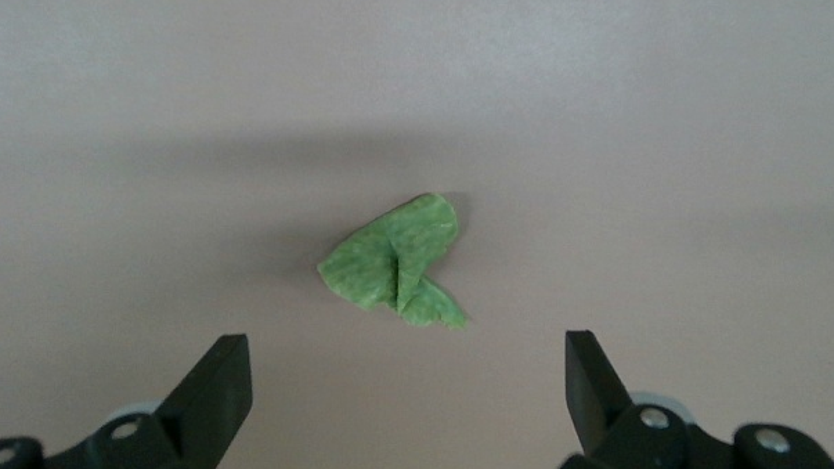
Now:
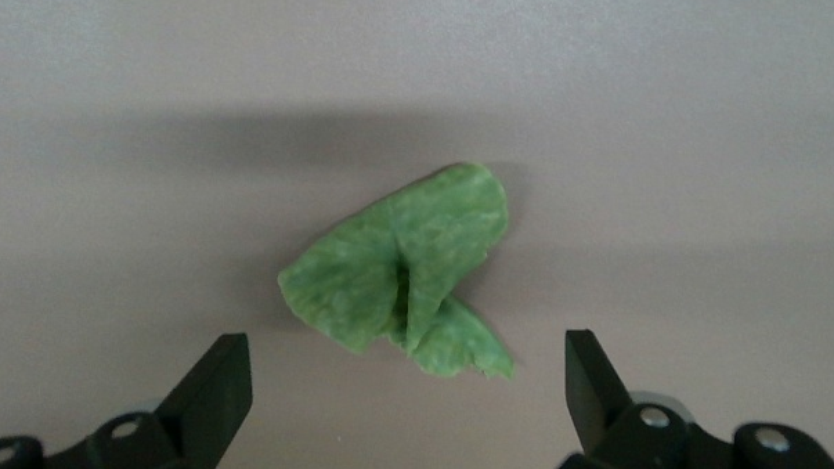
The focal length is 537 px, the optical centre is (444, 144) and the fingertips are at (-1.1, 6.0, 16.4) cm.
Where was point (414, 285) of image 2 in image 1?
[401, 269]
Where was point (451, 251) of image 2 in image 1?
[423, 247]
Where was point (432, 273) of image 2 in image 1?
[411, 261]
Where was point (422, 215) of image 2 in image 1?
[405, 225]
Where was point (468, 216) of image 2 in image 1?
[432, 226]
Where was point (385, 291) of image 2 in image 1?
[384, 273]
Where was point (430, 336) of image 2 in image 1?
[412, 302]
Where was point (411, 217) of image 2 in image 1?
[398, 227]
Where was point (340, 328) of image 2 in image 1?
[356, 296]
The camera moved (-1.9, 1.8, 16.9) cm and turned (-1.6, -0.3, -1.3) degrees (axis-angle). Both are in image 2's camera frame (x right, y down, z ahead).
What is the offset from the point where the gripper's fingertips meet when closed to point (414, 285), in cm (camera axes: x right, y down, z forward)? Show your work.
Same point in image 1: (401, 269)
Lens distortion: small
With the camera's turn undone = (401, 269) rotated by (1.6, 0.3, 1.3) degrees = (401, 252)
Shift in y = 252 − 285 = -33 px
Pixels from centre = 252 − 144 = 108 px
Depth = (focal length × move down − pixels from centre × move ahead) ÷ shift = (537 × 1.8 − 108 × 16.9) ÷ (-33) = (966.6 − 1825.2) ÷ (-33) = -858.6 ÷ (-33) = 26.0 cm
Right of the camera = (x − centre x) × depth ÷ focal length = (414 − 444) × 26.0 ÷ 537 = -1.5 cm
Down from the camera = (y − centre y) × depth ÷ focal length = (285 − 144) × 26.0 ÷ 537 = 6.8 cm
From the fingertips = (right, down, depth) − fingertips = (-1.5, 6.8, 26.0) − (-1.1, 6.0, 16.4) = (-0.4, 0.8, 9.6) cm
Between the fingers? no
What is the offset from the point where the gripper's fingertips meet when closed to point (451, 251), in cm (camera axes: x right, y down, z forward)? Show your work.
Same point in image 1: (423, 247)
Lens distortion: small
With the camera's turn undone = (423, 247) rotated by (1.6, 0.3, 1.3) degrees = (424, 231)
Shift in x = 424 − 451 = -27 px
Pixels from centre = 424 − 444 = -20 px
Depth = (focal length × move right − pixels from centre × move ahead) ÷ shift = (537 × (-1.9) − (-20) × 16.9) ÷ (-27) = (-1020.3 − (-338)) ÷ (-27) = -682.3 ÷ (-27) = 25.3 cm
Right of the camera = (x − centre x) × depth ÷ focal length = (451 − 444) × 25.3 ÷ 537 = 0.3 cm
Down from the camera = (y − centre y) × depth ÷ focal length = (251 − 144) × 25.3 ÷ 537 = 5.0 cm
From the fingertips = (right, down, depth) − fingertips = (0.3, 5.0, 25.3) − (-1.1, 6.0, 16.4) = (1.4, -1.0, 8.9) cm
Between the fingers? no
